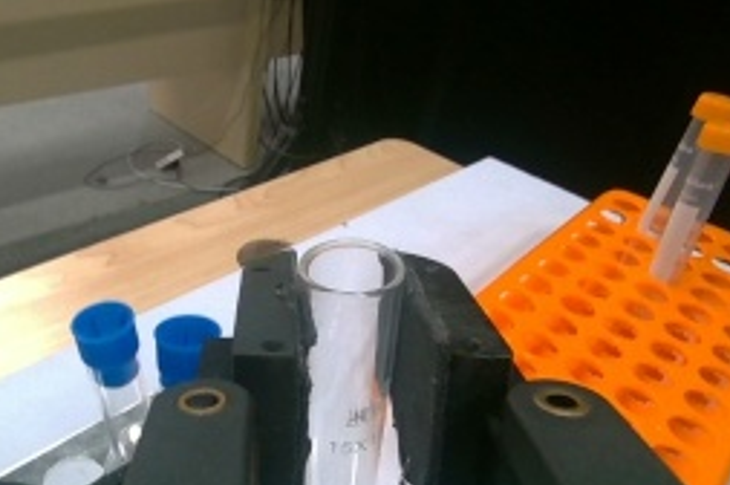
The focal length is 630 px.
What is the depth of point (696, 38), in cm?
91.5
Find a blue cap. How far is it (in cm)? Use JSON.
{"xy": [102, 324], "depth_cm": 15.9}
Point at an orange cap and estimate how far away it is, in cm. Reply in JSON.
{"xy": [714, 108], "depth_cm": 32.8}
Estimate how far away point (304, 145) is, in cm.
150.8
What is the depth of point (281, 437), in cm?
8.0
